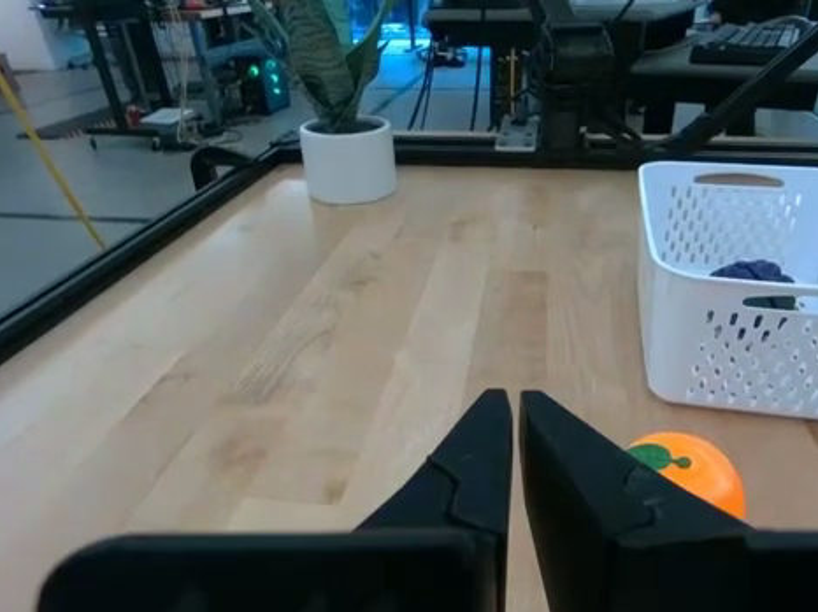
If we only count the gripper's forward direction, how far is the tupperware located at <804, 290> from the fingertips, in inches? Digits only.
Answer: 6.0
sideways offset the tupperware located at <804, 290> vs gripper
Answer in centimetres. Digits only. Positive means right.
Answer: 14.5
